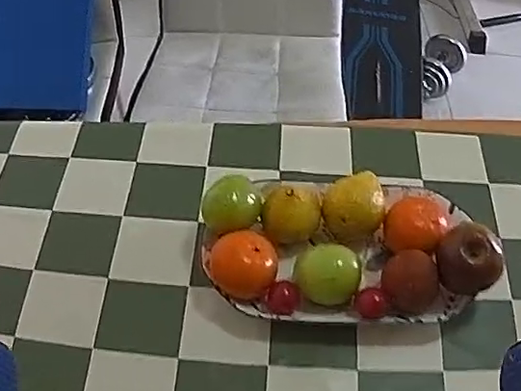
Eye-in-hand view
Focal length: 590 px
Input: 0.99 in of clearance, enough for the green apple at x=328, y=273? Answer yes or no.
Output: No
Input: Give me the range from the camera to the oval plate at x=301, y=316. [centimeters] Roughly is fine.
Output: I'd estimate 50 cm.
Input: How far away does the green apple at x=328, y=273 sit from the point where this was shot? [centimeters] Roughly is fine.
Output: About 50 cm from the camera.
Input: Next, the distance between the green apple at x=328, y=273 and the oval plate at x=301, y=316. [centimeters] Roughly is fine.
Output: approx 5 cm
